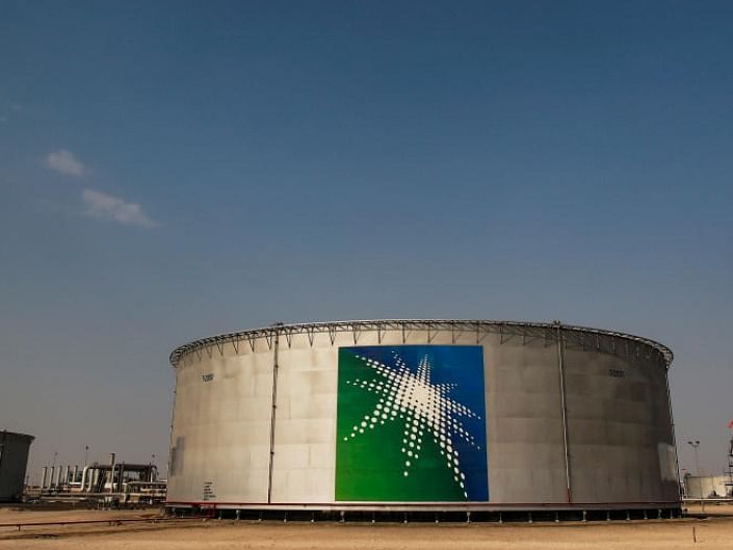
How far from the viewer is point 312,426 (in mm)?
47254

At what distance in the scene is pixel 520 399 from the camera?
46.3 m

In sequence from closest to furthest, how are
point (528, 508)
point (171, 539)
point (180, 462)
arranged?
point (171, 539) → point (528, 508) → point (180, 462)

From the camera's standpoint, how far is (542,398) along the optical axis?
153 feet

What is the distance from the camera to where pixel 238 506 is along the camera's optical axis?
48984 mm

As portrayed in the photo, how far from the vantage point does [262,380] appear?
165 ft

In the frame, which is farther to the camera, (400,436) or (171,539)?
(400,436)

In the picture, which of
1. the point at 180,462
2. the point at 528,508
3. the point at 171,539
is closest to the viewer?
the point at 171,539

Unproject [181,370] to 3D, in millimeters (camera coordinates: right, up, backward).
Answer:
(-15275, -8150, -59937)

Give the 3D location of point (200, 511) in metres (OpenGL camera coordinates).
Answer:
(-11.86, -17.19, -51.94)

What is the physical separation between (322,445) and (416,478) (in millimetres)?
6596

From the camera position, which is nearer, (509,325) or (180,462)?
(509,325)

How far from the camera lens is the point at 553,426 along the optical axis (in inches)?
1821

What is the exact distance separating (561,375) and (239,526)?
75.8 feet

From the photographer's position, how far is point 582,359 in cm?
4852

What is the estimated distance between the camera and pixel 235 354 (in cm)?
5271

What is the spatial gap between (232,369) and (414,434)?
15253 millimetres

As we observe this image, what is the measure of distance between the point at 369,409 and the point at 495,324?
401 inches

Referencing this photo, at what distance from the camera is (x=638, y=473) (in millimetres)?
48761

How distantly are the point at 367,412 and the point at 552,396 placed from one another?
41.2 ft

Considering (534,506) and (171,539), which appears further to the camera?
(534,506)

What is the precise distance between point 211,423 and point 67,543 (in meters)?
20.1

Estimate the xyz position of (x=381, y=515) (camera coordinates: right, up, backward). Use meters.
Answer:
(1.02, -15.34, -44.69)
